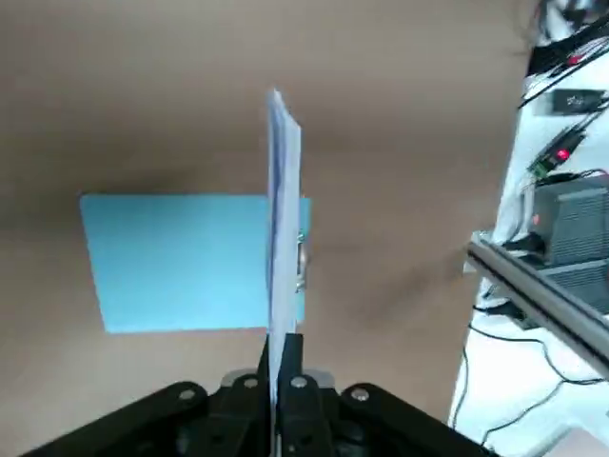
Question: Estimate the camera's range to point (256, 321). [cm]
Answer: Roughly 59.7 cm.

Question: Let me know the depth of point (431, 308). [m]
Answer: Roughly 0.640 m.

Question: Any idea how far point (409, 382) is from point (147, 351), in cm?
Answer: Roughly 47.3 cm.

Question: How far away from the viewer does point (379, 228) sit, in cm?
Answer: Roughly 56.7 cm.

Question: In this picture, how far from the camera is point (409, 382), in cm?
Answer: Roughly 69.9 cm.

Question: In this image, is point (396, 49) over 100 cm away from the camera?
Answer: No.

